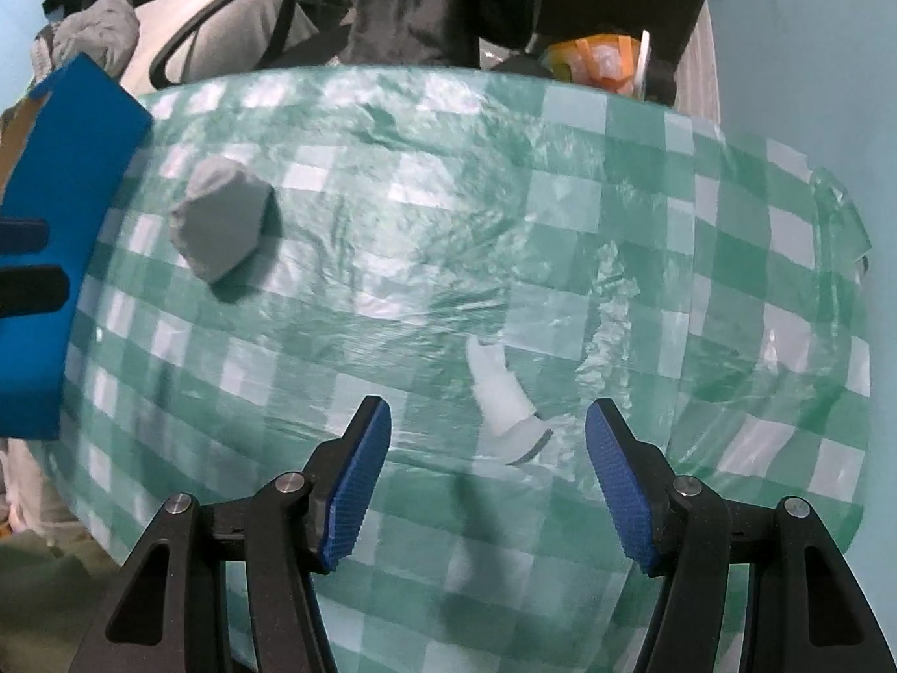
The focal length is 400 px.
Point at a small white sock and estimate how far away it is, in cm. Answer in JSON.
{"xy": [505, 401], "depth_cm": 15.6}
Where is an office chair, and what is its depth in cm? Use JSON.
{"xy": [223, 28], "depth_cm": 71.3}
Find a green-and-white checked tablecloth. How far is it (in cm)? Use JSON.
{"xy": [566, 178], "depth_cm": 19.0}
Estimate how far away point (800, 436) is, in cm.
14.8
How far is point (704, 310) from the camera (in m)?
0.17
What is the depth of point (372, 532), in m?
0.16
